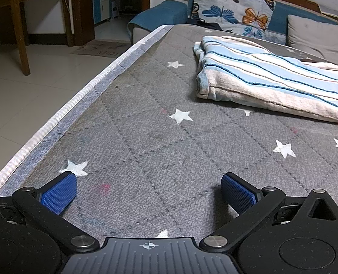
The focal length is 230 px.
In terms of distance to the camera, which is greater: point (223,203) or the grey star-print table at (150,110)? -> grey star-print table at (150,110)
What's the depth to the striped garment at (286,83) in m? Number only. -> 0.267
Point (313,113) or point (28,20): which one is nearer the camera? -> point (313,113)
